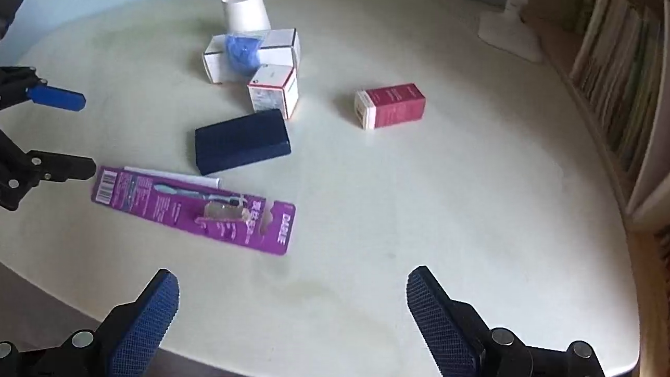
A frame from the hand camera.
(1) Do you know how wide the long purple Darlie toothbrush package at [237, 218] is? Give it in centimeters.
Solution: about 4.1 cm
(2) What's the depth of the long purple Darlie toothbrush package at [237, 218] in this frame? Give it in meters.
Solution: about 0.249 m
